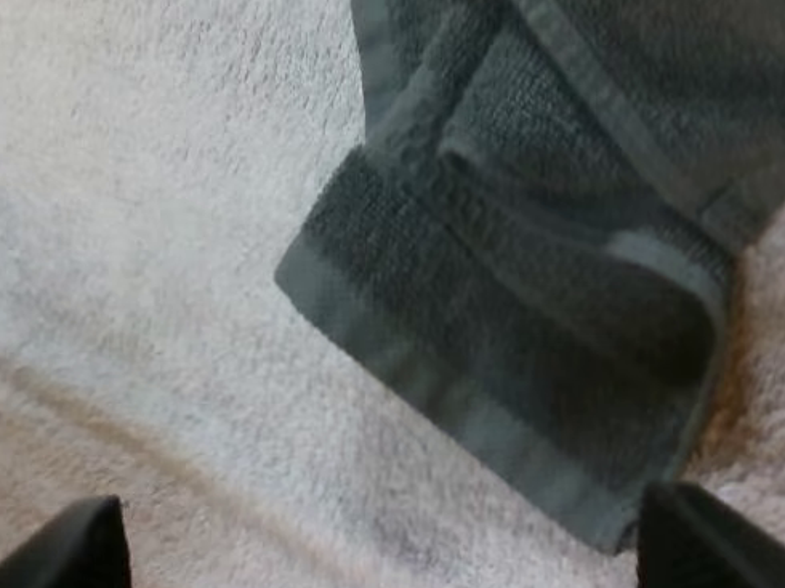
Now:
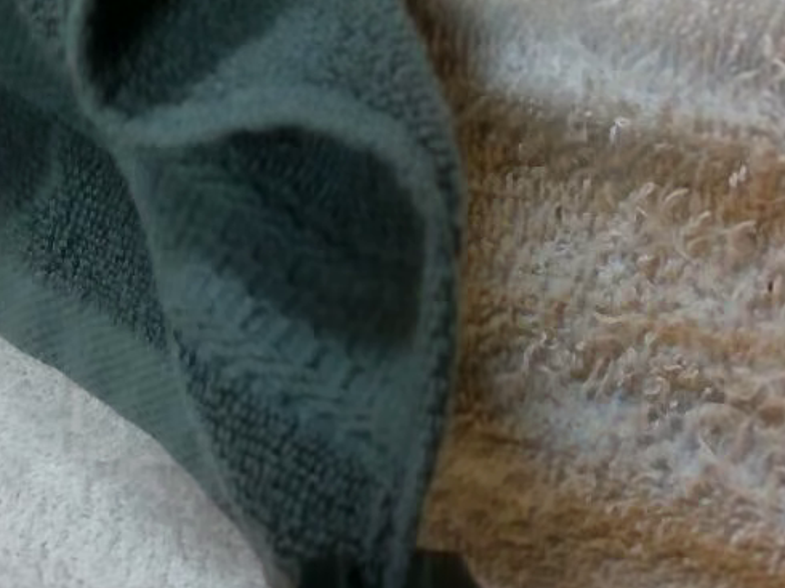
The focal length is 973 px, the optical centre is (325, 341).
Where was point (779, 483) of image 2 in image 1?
out of view
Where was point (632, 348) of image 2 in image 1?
out of view
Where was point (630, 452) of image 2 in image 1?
out of view
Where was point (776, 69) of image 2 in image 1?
out of view
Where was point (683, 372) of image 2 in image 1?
out of view
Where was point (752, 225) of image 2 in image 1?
out of view
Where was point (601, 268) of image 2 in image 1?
out of view
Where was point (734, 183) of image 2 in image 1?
out of view
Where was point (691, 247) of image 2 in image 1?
out of view
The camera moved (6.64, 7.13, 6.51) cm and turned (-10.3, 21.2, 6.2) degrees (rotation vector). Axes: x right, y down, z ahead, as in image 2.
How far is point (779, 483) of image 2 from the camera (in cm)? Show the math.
Match in image 1: out of view, so can't triangulate
Estimated depth ≈ 20.2 cm
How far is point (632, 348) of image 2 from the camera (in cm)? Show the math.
Match in image 1: out of view, so can't triangulate
Estimated depth ≈ 20.7 cm
